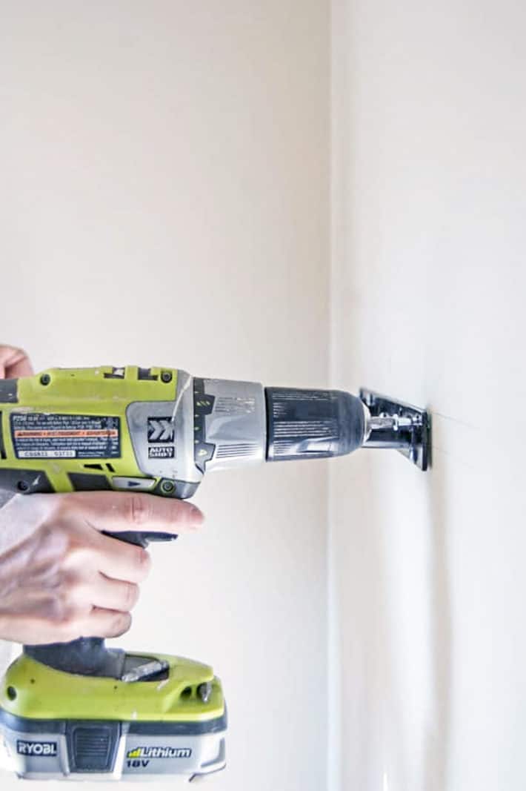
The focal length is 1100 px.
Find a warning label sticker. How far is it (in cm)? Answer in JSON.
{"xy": [65, 436], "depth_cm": 59.8}
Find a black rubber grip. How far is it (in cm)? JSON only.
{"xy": [313, 423], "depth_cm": 59.6}
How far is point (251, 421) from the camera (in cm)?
59.8
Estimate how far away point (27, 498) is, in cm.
61.6
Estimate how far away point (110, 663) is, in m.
0.640
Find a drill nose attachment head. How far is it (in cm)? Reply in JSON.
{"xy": [397, 427], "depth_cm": 60.3}
